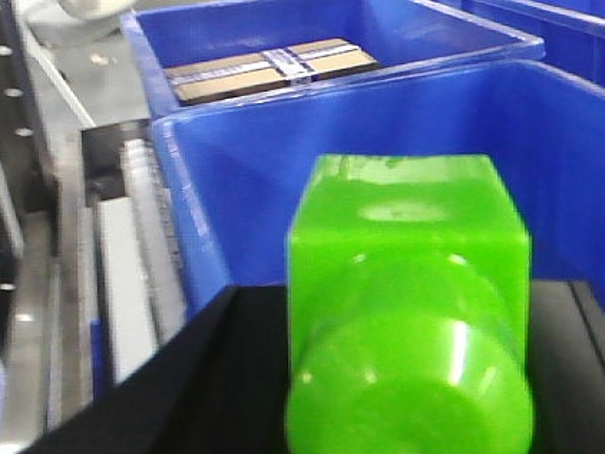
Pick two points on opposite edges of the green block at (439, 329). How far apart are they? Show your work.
Actual size ≈ 3.0 cm
Edges: (288, 329), (526, 329)
Size in pixels = 526 − 288 = 238 px
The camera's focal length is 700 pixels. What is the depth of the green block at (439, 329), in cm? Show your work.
Distance from the camera = focal length × actual size / size in pixels = 700 × 3.0 / 238 = 8.8 cm
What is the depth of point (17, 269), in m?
0.727
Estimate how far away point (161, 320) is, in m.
0.625
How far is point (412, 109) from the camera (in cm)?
59.3
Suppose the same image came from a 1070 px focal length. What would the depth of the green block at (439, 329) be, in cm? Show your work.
Distance from the camera = focal length × actual size / size in pixels = 1070 × 3.0 / 238 = 13.5 cm
